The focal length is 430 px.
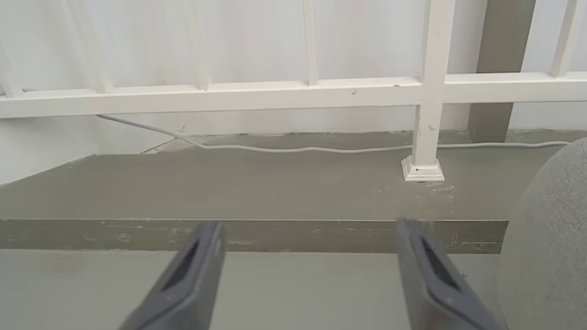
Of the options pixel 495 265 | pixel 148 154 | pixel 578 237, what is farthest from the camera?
pixel 148 154

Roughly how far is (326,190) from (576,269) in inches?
18.94

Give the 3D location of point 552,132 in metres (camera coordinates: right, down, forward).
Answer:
(0.554, -0.068, 0.923)

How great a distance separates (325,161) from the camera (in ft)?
2.92

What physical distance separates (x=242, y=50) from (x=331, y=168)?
34.7 centimetres

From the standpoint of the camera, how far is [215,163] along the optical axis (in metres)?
0.92

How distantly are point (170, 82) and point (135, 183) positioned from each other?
0.27m

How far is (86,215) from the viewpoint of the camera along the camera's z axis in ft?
2.60

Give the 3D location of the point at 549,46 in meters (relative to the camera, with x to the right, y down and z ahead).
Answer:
(0.504, -0.234, 0.858)

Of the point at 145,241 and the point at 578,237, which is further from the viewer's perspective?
the point at 145,241

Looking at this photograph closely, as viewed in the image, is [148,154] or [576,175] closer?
[576,175]

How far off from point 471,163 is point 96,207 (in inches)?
28.58

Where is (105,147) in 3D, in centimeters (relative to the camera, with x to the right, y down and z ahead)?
(-44.0, -4.0, 101.2)

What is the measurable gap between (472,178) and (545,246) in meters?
0.41

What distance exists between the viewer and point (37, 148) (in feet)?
3.04

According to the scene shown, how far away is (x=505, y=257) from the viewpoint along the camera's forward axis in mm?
508

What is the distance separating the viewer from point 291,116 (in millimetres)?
1013

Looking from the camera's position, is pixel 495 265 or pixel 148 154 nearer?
pixel 495 265

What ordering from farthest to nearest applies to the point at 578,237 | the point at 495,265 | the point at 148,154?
1. the point at 148,154
2. the point at 495,265
3. the point at 578,237

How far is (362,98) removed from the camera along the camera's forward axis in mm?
745

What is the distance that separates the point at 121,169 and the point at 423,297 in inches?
36.81

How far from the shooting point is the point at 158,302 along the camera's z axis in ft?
0.26

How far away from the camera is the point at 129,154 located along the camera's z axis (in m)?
0.99
